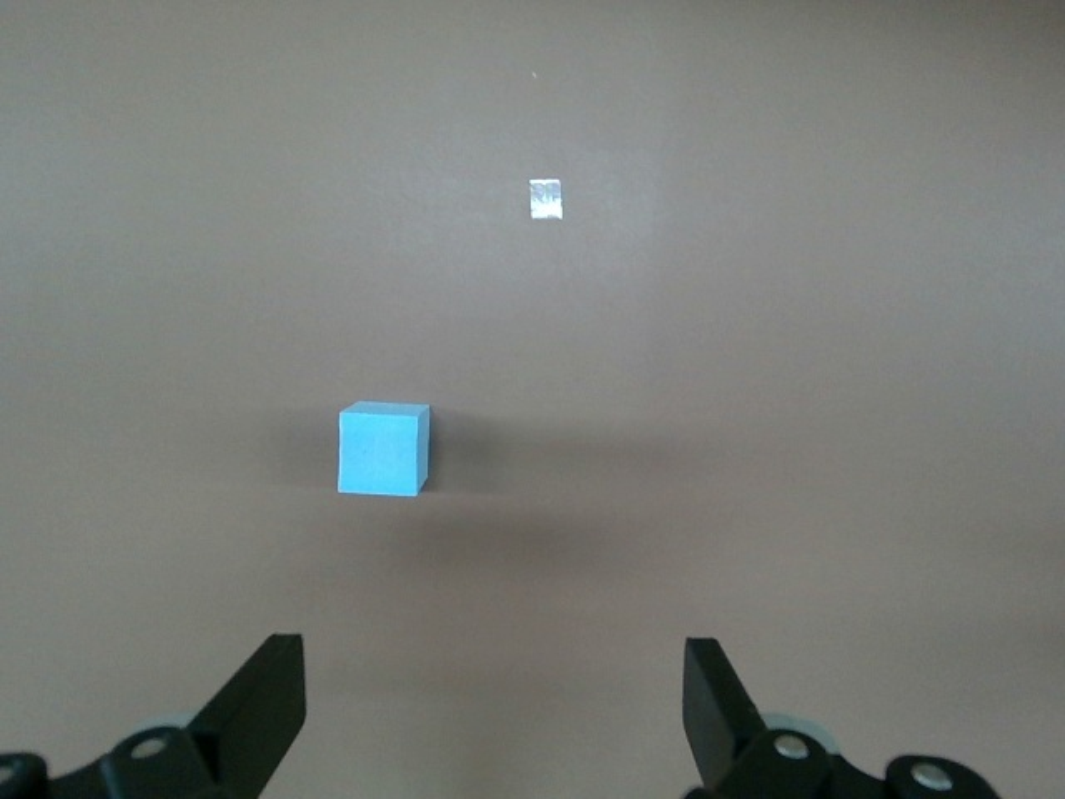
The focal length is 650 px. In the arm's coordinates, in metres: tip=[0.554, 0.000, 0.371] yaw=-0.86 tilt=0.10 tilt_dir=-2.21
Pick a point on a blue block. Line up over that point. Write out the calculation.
Blue block: pixel (383, 450)
Where the gripper would land: (515, 398)
Error right in the image ≈ -0.097 m
Error up in the image ≈ -0.026 m
Image right, in the arm's axes = (cos(yaw), sin(yaw)) = (cos(-0.86), sin(-0.86)) = (0.652, -0.758)
Image up, in the arm's axes = (-sin(yaw), cos(yaw)) = (0.758, 0.652)
Move = error right * image right + error up * image up = -0.097 * (0.652, -0.758) + (-0.026) * (0.758, 0.652) = (-0.083, 0.057) m
New position = tip + move = (0.554, 0.000) + (-0.083, 0.057) = (0.471, 0.057) m
Distance to move = sqrt((-0.083)^2 + 0.057^2) = 0.101 m
Lined up to begin with (within 0.02 m)? 0.101 >= 0.02, so no
